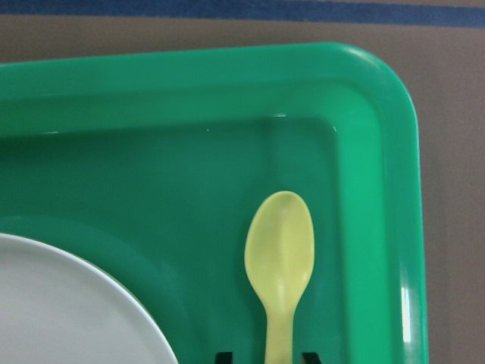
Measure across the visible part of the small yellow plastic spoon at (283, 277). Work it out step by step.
Physical size: about 2.8 cm
Edges: (248, 277), (311, 277)
Size in the image = 311 - 248 = 63 px
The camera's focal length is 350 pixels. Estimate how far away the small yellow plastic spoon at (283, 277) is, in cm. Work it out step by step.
Distance from the camera = focal length * physical size / size in the image = 350 * 2.8 / 63 = 15.6 cm
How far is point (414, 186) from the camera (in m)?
0.140
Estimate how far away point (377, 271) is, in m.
0.152
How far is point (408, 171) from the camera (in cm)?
14.0
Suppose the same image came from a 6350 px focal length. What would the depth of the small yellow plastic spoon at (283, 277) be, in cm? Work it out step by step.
Distance from the camera = focal length * physical size / size in the image = 6350 * 2.8 / 63 = 282.2 cm
